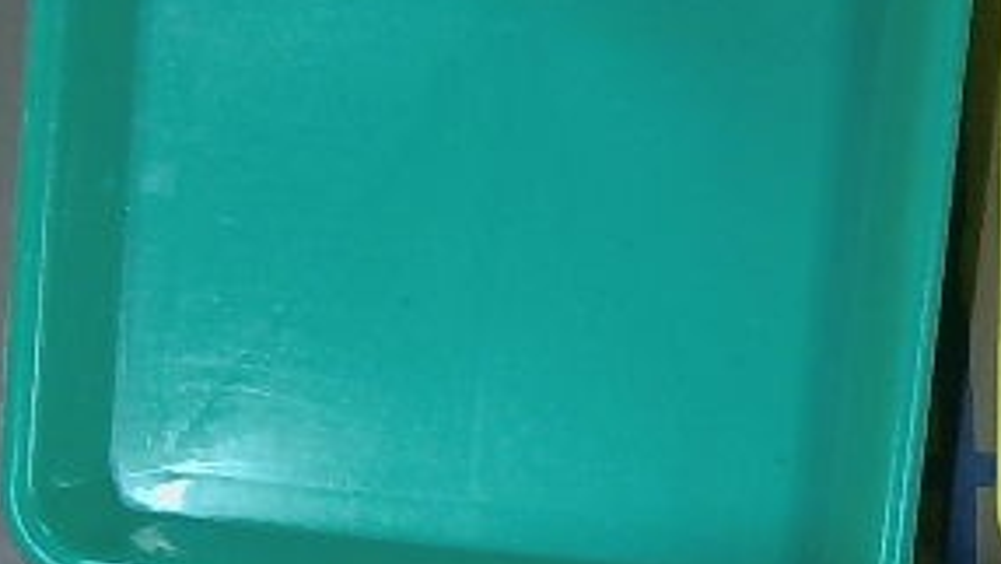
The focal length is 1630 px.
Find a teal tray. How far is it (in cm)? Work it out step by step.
Position in the image: (495, 68)
Opposite edges: (28, 103), (950, 172)
Span in the image = sqrt((950 - 28)**2 + (172 - 103)**2) = 925 px
Real span ~ 25.0 cm
Distance = focal length * real span / span in the image = 1630 * 25.0 / 925 = 44.1 cm
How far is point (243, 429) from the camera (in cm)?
46.9
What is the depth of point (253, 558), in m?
0.459
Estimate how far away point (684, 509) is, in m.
0.466
